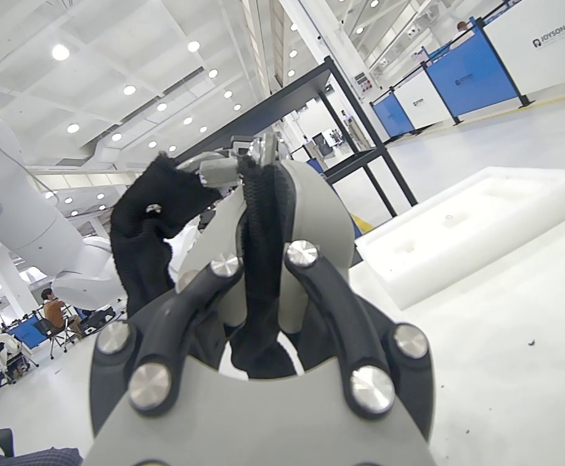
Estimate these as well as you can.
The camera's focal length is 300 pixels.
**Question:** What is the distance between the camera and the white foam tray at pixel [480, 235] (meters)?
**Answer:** It's roughly 0.397 meters from the lens.

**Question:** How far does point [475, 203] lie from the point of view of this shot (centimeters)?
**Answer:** 48.1 centimeters.

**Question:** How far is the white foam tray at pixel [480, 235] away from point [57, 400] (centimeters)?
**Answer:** Roughly 360.2 centimeters.

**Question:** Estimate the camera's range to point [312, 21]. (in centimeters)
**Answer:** Point [312, 21] sits about 395.1 centimeters away.

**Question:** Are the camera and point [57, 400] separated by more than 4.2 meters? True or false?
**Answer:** False

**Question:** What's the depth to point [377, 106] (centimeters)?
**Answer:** That's 572.8 centimeters.

